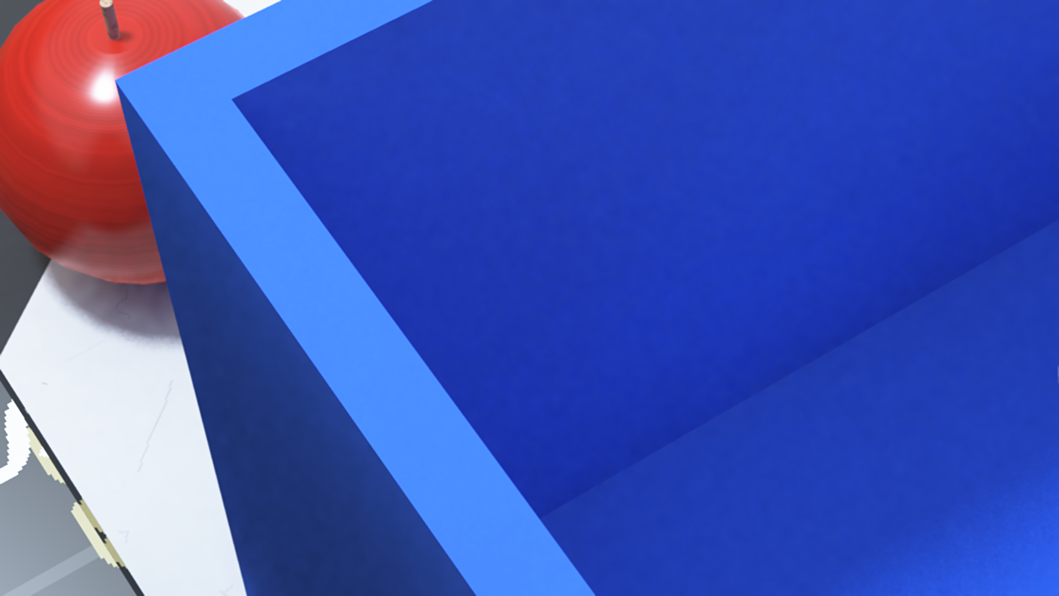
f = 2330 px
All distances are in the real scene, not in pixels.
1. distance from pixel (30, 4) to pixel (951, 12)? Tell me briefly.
The distance separating pixel (30, 4) and pixel (951, 12) is roughly 23.9 centimeters.
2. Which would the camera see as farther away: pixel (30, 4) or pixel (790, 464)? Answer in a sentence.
Measured from the camera, the farther of pixel (30, 4) and pixel (790, 464) is pixel (30, 4).
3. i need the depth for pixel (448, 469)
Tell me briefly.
Pixel (448, 469) sits 28.2 centimeters from the camera.
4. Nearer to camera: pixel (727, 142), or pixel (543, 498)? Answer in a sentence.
Of pixel (727, 142) and pixel (543, 498), nearest the camera position is pixel (727, 142).
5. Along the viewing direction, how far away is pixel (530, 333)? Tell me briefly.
The camera's distance to pixel (530, 333) comes out to 40.9 centimeters.
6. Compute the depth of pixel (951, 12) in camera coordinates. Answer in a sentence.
From the viewpoint of this photo, pixel (951, 12) is 41.1 centimeters away.
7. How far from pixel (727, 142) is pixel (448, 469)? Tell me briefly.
The distance separating pixel (448, 469) and pixel (727, 142) is roughly 13.4 centimeters.
